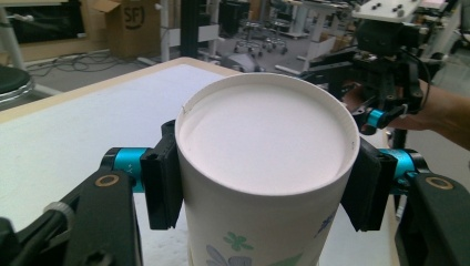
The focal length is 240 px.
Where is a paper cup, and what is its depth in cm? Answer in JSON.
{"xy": [268, 135], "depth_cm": 9.0}
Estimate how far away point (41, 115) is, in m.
0.361
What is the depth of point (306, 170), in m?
0.079
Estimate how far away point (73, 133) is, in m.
0.336
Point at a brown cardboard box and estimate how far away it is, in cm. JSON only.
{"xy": [132, 14], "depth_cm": 228.7}
